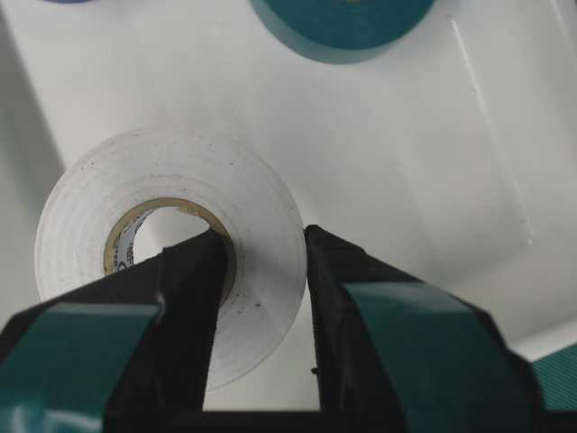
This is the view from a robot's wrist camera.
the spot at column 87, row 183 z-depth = 15.4 centimeters.
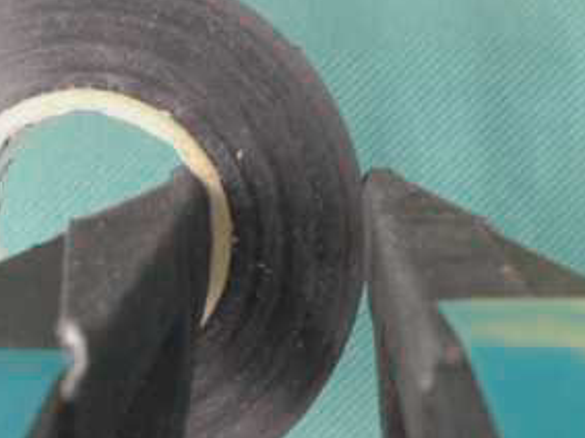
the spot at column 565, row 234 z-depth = 24.0 centimeters.
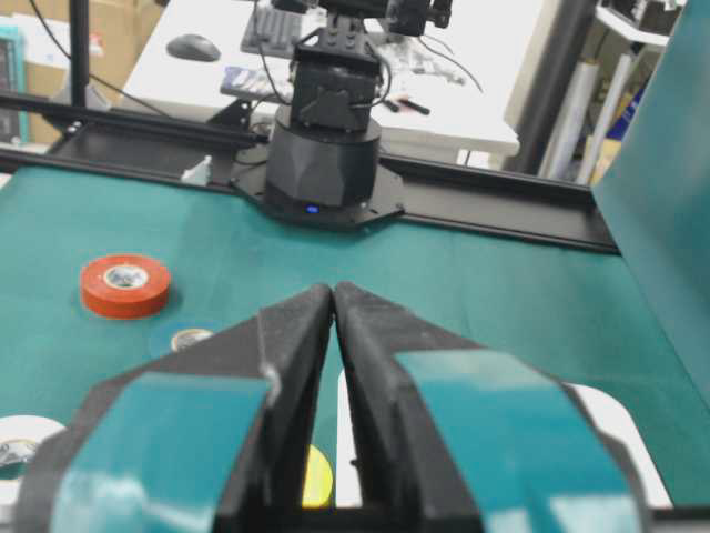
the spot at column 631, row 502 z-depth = 7.7 centimeters.
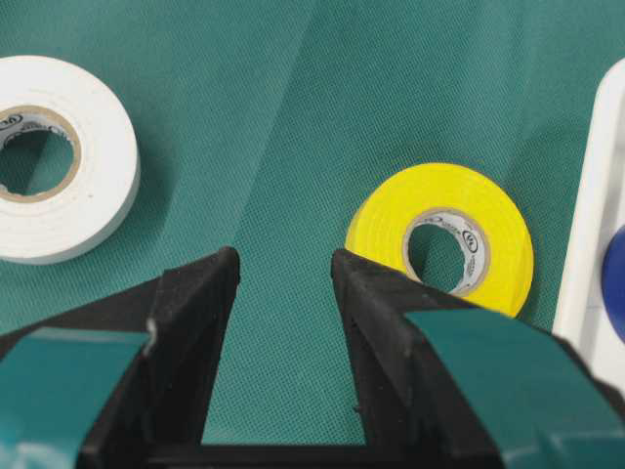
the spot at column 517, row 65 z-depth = 29.4 centimeters.
